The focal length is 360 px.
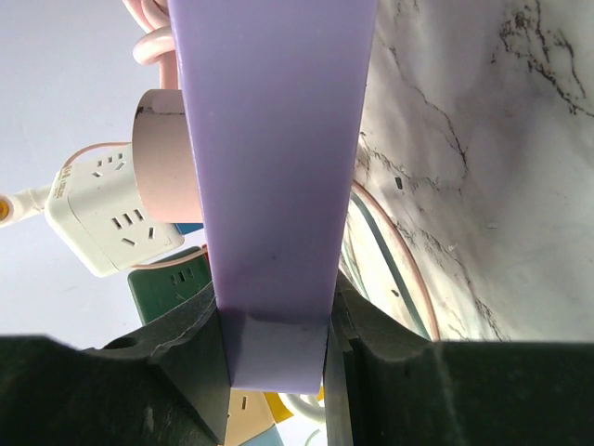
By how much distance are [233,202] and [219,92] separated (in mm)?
22

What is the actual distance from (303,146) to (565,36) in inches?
2.32

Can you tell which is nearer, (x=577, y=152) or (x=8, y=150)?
(x=577, y=152)

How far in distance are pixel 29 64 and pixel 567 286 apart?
81.1 centimetres

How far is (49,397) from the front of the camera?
3.6cm

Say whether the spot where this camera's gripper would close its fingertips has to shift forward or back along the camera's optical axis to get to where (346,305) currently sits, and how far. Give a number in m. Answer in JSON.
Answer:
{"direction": "back", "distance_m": 0.051}

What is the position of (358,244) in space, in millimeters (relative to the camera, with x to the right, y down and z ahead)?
(37, 11, 228)

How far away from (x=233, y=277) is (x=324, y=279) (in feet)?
0.072

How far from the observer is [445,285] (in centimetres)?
15.4

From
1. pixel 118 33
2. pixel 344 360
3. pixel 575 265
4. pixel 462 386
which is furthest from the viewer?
pixel 118 33

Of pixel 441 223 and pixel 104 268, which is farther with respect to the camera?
pixel 104 268

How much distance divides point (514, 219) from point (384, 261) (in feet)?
0.329

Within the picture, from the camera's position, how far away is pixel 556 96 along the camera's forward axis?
0.262 ft

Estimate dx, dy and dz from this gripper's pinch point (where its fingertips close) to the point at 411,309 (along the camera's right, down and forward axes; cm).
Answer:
(6.6, 2.5, 4.5)

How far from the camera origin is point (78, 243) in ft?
0.611

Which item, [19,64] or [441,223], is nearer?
[441,223]

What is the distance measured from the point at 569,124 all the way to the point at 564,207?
21mm

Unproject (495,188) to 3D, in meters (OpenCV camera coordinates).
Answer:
(0.058, -0.012, 0.107)

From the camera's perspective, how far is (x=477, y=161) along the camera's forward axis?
4.30 inches

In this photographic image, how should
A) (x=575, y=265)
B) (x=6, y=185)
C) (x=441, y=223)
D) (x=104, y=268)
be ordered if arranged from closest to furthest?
(x=575, y=265)
(x=441, y=223)
(x=104, y=268)
(x=6, y=185)

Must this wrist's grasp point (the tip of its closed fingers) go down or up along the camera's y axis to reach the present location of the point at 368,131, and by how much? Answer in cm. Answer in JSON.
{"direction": "up", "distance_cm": 6.1}

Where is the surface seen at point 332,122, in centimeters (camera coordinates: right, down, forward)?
(0.6, -1.9, 6.5)

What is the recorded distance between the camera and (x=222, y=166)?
0.230 feet

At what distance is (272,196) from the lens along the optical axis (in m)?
0.074

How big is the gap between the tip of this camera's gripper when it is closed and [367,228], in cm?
7.4

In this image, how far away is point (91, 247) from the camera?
19.0cm

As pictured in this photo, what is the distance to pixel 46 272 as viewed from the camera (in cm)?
59.6
